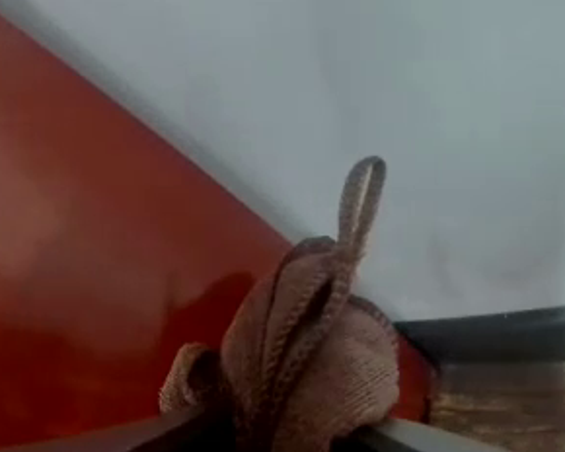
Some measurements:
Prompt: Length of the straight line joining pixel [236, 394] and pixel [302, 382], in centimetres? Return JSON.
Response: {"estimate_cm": 2.4}

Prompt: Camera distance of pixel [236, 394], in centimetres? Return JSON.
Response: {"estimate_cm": 8.5}

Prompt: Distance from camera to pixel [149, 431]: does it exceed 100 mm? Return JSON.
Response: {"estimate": false}

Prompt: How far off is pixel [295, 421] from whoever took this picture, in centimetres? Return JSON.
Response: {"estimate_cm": 7.3}

